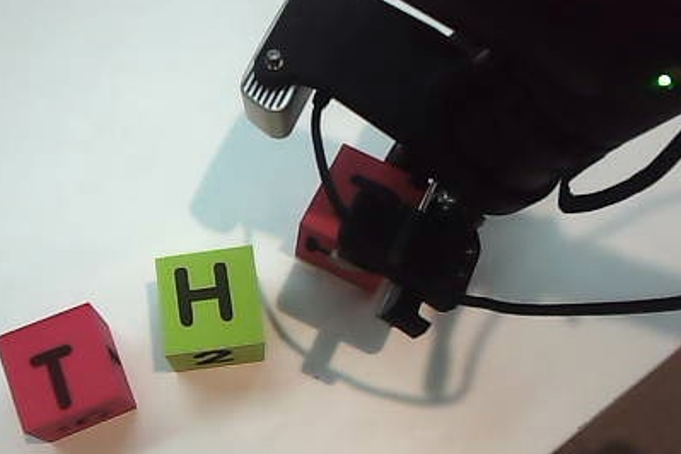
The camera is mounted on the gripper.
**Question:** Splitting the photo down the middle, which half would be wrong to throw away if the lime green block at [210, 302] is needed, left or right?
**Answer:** Left

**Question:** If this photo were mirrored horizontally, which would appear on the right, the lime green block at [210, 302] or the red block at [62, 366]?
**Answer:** The red block

